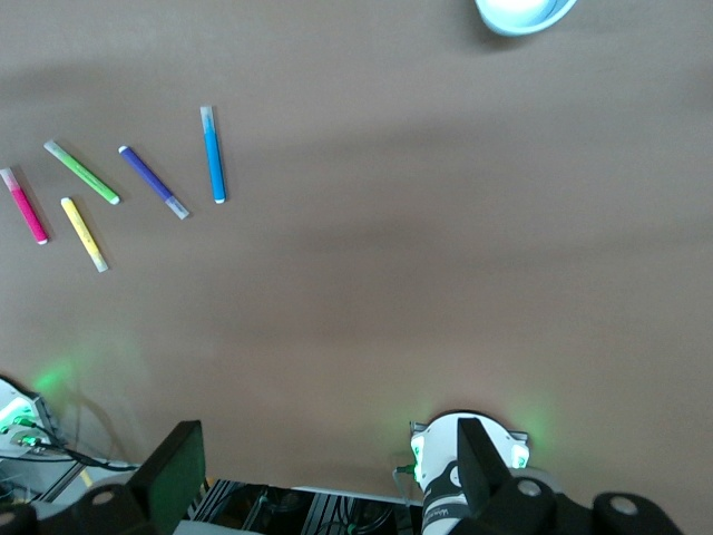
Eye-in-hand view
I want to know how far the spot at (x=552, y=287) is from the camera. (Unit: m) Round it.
approximately 0.56 m

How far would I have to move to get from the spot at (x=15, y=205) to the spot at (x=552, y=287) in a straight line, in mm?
approximately 873 mm

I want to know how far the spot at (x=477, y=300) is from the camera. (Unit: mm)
approximately 596 mm

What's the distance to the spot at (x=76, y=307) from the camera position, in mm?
approximately 811 mm

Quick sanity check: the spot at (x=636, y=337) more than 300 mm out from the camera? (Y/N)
Y

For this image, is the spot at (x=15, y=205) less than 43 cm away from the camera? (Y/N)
N

